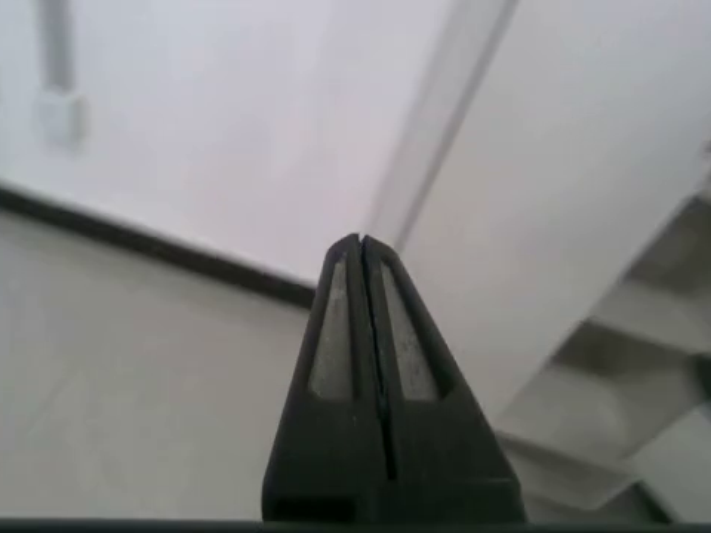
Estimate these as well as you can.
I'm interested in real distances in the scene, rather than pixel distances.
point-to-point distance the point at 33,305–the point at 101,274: 0.13 m
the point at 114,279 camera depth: 0.92 m
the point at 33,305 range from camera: 0.84 m
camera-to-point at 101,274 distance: 0.92 m
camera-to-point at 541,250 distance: 0.59 m
